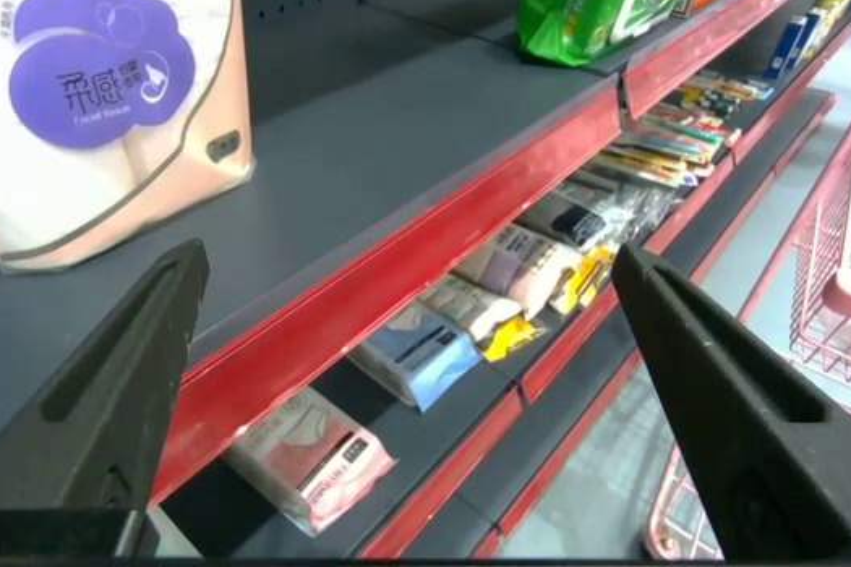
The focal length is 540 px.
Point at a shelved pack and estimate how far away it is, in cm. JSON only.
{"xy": [59, 89], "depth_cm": 22.1}
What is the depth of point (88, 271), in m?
0.275
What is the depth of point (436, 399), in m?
0.712
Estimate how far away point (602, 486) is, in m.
1.168
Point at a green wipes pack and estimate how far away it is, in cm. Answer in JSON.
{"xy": [577, 17], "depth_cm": 43.6}
